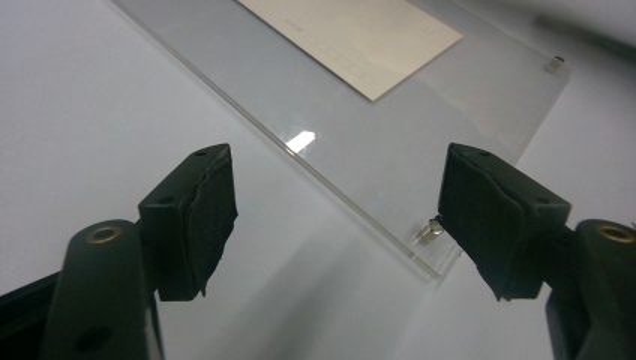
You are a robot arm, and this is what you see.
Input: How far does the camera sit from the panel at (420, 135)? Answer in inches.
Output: From the viewpoint of this photo, the panel at (420, 135) is 7.8in away.
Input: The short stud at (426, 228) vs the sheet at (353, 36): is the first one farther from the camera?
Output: No.
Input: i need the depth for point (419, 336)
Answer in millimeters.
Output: The depth of point (419, 336) is 131mm.
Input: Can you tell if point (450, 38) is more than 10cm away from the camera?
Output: Yes.
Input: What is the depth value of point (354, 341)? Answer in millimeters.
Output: Along the camera's viewing axis, point (354, 341) is 125mm out.
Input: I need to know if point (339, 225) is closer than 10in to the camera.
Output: Yes.
